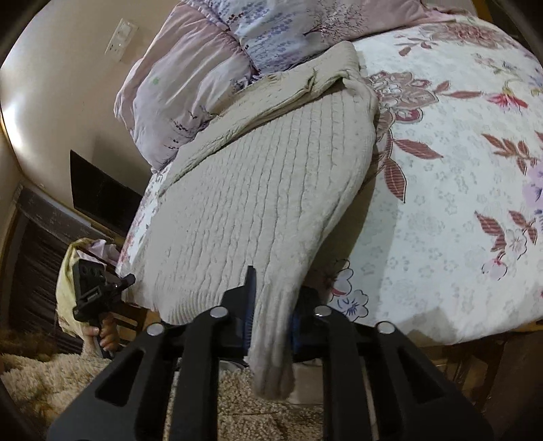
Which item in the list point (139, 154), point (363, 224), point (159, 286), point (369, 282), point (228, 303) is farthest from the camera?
point (139, 154)

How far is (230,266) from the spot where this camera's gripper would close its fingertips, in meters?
0.05

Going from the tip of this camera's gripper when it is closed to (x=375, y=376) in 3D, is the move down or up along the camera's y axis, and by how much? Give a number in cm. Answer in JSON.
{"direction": "down", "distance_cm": 1.7}

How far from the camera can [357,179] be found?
0.405 feet

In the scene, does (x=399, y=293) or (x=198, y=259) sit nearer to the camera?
(x=399, y=293)

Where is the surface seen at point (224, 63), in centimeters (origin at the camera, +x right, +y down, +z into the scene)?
(-10.6, -37.1, 37.3)

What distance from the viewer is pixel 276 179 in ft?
0.60

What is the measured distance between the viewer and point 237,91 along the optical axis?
1.356ft

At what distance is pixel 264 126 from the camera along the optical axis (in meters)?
0.27

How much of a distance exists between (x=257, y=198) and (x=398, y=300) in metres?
0.14

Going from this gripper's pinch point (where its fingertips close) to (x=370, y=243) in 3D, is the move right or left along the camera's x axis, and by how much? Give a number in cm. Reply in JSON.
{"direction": "right", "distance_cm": 6.2}

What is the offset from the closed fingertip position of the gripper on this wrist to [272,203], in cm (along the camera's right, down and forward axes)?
(0.1, -5.3, 4.1)

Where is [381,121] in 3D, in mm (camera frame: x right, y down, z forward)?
(99, -91, 150)

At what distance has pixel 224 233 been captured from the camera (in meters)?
0.19

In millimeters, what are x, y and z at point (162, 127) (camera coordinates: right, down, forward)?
(-310, -276, 497)

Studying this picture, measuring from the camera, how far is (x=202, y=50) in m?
0.34

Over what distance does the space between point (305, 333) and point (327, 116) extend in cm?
19.1

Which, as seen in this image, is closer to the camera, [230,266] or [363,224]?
[363,224]

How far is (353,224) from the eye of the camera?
0.14 m

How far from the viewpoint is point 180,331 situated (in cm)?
7.1

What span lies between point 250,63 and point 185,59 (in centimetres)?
16.0

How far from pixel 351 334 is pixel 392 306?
48 millimetres

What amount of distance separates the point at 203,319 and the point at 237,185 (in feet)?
0.56

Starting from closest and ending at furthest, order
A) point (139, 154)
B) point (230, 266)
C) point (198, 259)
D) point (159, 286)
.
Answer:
1. point (230, 266)
2. point (198, 259)
3. point (159, 286)
4. point (139, 154)

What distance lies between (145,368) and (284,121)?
10.35 inches

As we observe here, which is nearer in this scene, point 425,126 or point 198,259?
point 425,126

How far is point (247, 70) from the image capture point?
39.2cm
